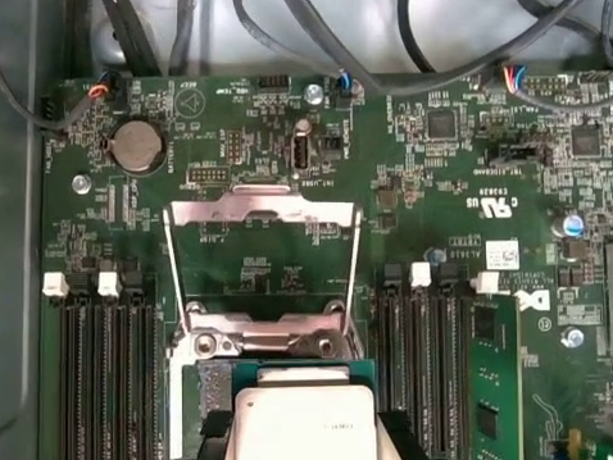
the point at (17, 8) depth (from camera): 7.3 in.
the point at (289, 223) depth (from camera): 8.0 in.
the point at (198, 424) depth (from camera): 7.6 in.
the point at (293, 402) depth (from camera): 6.1 in.
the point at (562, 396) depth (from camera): 8.0 in.
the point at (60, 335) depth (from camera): 7.6 in.
